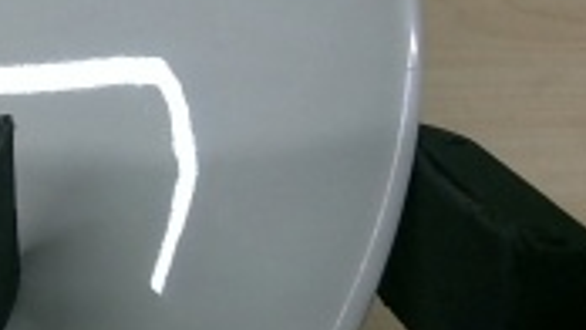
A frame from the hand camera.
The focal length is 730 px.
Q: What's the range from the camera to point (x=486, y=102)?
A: 20.4 centimeters
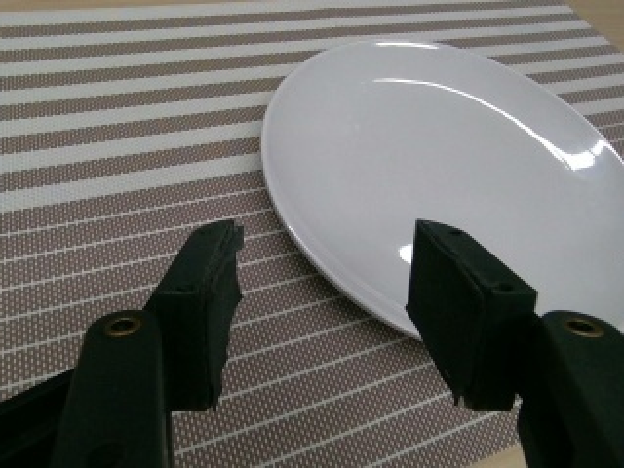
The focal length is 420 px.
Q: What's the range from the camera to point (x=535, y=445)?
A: 6.9 centimeters
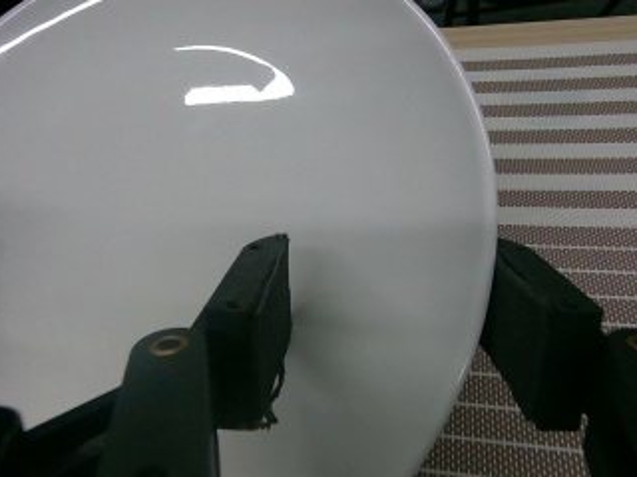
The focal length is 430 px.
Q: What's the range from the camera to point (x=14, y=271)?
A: 13.8 centimeters
